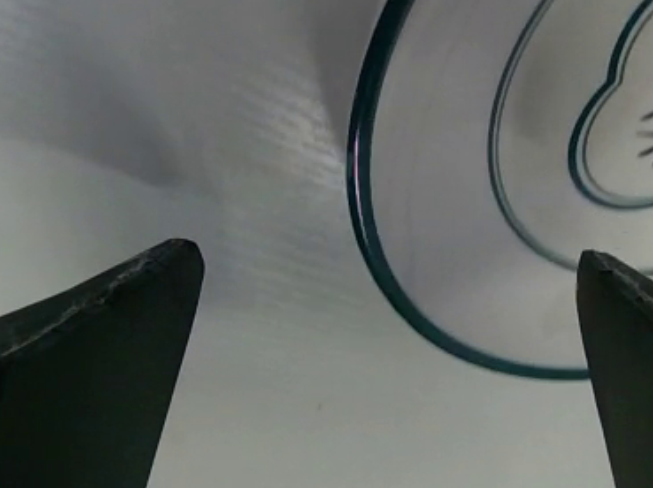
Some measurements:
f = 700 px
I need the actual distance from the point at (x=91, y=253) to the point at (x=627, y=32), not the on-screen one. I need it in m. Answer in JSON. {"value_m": 0.136}
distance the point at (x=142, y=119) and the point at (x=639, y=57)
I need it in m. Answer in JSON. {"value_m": 0.114}
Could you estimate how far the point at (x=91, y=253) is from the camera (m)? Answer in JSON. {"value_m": 0.172}
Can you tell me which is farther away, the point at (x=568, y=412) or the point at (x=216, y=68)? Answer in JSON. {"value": "point at (x=568, y=412)"}
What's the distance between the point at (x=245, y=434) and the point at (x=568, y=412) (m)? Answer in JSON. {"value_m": 0.121}
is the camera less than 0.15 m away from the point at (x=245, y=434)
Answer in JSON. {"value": false}
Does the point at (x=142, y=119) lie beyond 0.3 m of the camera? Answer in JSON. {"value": false}
